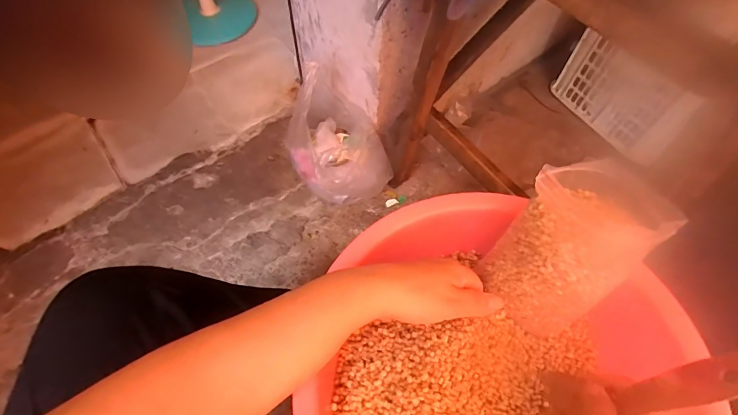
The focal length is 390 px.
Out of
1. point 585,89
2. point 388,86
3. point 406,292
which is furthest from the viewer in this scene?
point 585,89

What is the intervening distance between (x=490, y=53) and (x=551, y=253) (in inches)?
33.81

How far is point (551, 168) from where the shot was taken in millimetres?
299

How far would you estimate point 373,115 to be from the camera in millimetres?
858

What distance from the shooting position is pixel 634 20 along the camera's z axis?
0.342 metres

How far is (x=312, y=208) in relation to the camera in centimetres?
91.9

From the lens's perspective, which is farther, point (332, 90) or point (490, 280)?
point (332, 90)

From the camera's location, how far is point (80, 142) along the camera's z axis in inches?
38.86

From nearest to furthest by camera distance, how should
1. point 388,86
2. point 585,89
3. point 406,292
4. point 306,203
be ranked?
1. point 406,292
2. point 388,86
3. point 306,203
4. point 585,89

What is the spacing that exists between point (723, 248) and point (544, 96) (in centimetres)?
59.5

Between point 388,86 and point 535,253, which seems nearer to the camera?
point 535,253

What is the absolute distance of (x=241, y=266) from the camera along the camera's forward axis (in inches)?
33.86

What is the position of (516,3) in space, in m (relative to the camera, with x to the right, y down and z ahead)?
(0.283, -0.394, 0.750)

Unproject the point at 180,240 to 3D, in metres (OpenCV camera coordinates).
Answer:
(-0.416, 0.073, 0.862)

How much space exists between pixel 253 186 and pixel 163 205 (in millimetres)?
202

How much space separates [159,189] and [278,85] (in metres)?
0.448

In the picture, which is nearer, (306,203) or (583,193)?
(583,193)

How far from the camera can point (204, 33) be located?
1152 millimetres

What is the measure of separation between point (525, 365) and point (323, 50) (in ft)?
2.445

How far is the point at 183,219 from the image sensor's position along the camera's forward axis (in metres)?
0.879

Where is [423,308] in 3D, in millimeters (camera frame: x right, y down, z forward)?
(42, 77, 299)

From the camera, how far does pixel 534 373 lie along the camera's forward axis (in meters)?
0.365

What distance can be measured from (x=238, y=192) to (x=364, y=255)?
651mm
